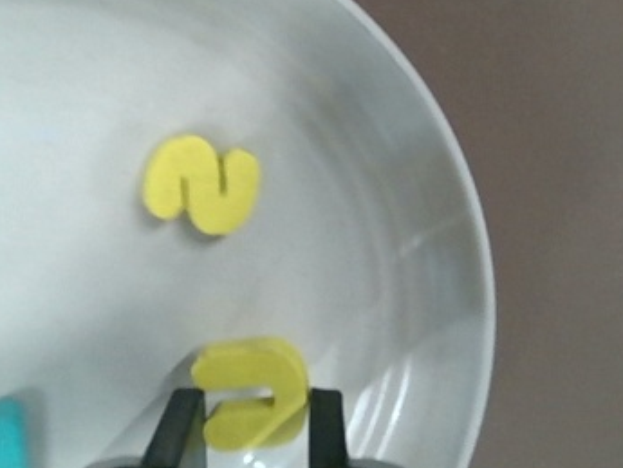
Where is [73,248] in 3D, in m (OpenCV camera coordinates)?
(-0.051, 0.003, 0.151)

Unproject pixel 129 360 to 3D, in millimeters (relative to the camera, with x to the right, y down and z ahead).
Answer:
(-41, 28, 161)

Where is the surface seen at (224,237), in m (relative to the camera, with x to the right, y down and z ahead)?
(-0.020, 0.001, 0.159)

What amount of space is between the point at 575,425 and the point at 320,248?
10.7 cm

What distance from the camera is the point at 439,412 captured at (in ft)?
0.581

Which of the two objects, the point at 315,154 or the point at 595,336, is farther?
the point at 595,336

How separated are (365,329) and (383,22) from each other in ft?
0.244

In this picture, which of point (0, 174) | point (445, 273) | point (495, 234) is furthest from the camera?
point (495, 234)

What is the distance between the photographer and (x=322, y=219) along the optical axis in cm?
16.2

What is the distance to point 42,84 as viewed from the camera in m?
0.140

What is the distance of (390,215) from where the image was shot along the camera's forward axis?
0.537 ft

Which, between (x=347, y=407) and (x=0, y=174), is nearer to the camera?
(x=0, y=174)

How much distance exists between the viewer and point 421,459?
0.180 meters

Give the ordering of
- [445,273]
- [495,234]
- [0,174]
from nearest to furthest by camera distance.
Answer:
1. [0,174]
2. [445,273]
3. [495,234]

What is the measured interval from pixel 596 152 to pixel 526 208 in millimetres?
26

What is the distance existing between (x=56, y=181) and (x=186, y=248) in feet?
0.103

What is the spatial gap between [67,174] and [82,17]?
1.30 inches

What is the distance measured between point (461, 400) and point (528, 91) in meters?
0.081

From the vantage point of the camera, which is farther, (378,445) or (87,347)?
(378,445)

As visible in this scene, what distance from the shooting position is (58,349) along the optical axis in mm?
156

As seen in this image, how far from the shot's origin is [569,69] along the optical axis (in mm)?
183

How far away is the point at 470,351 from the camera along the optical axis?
6.73 inches

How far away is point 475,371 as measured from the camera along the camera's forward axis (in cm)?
17.1
